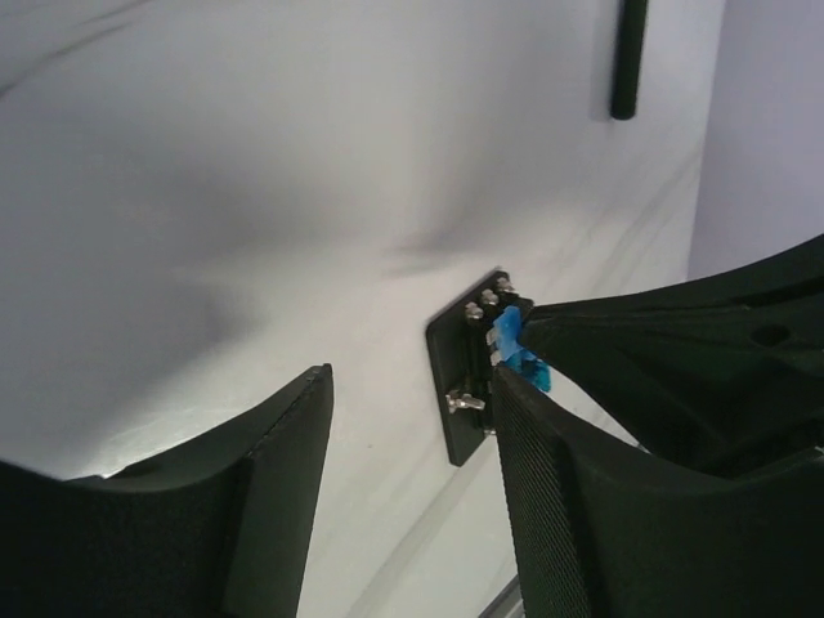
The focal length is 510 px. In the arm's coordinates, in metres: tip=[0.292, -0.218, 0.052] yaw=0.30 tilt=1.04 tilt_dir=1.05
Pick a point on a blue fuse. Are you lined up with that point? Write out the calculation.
Blue fuse: pixel (516, 357)
Going straight down, the gripper lands at: (295, 343)
Offset right in the image ≈ 0.077 m
Offset up in the image ≈ -0.016 m
Image right, in the arm's axes = (cos(yaw), sin(yaw)) = (cos(0.30), sin(0.30)) = (0.955, 0.296)
Image up, in the arm's axes = (-sin(yaw), cos(yaw)) = (-0.296, 0.955)
Move = offset right × image right + offset up × image up = 0.077 × (0.955, 0.296) + (-0.016) × (-0.296, 0.955) = (0.078, 0.008) m
Target = tip + move = (0.292, -0.218) + (0.078, 0.008) = (0.370, -0.210) m
Length of the move = √(0.078² + 0.008²) = 0.078 m
Lined up (within 0.02 m)? 0.078 ≥ 0.02, so no
